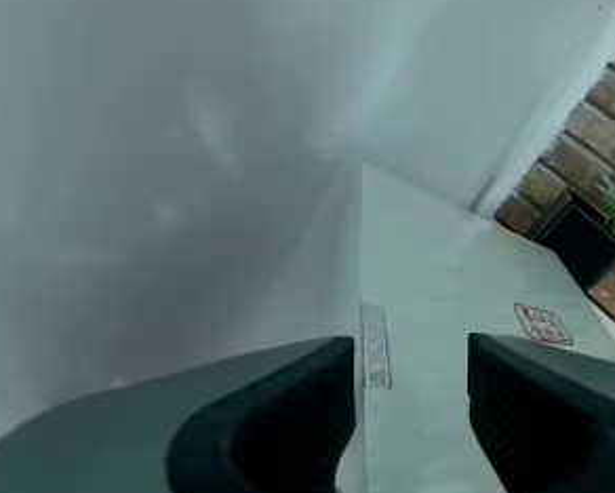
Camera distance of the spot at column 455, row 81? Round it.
0.28 m
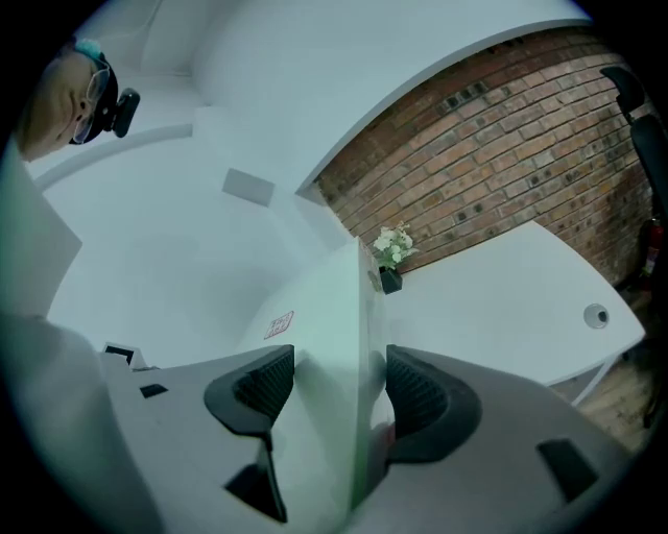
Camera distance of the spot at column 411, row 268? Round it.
0.82 m
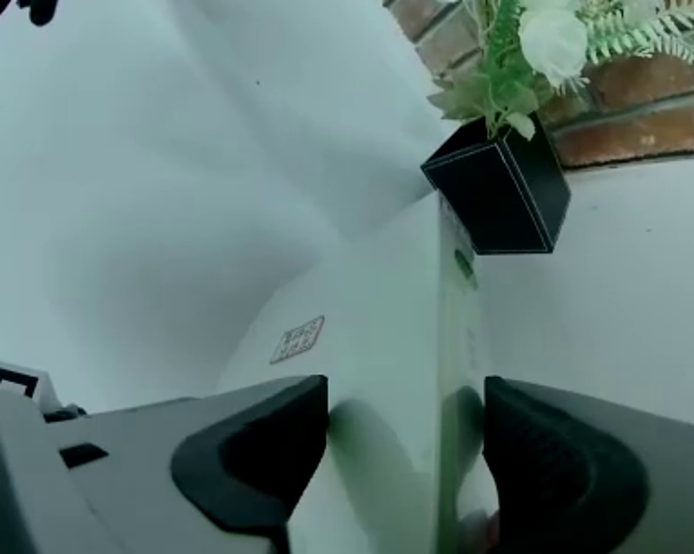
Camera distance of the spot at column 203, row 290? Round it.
0.33 m
